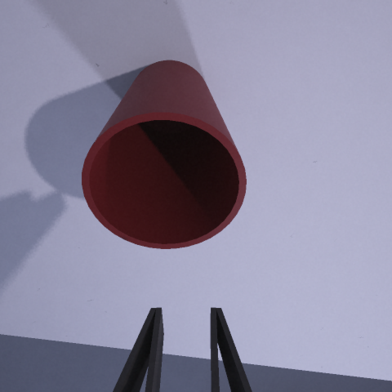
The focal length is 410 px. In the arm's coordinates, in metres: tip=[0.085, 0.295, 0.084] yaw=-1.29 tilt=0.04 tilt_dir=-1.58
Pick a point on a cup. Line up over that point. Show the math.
Cup: at (165, 162)
Where the gripper would land: (184, 113)
Error right in the image ≈ -0.011 m
Error up in the image ≈ -0.017 m
Image right, in the arm's axes = (cos(yaw), sin(yaw)) = (cos(-1.29), sin(-1.29)) = (0.277, -0.961)
Image up, in the arm's axes = (-sin(yaw), cos(yaw)) = (0.961, 0.277)
Move = error right × image right + error up × image up = -0.011 × (0.277, -0.961) + (-0.017) × (0.961, 0.277) = (-0.019, 0.006) m
Goal = tip + move = (0.085, 0.295) + (-0.019, 0.006) = (0.066, 0.301) m
Distance to move = √((-0.019)² + 0.006²) = 0.01992 m
Lined up before the move (within 0.02 m)? 0.01992 < 0.02, so yes
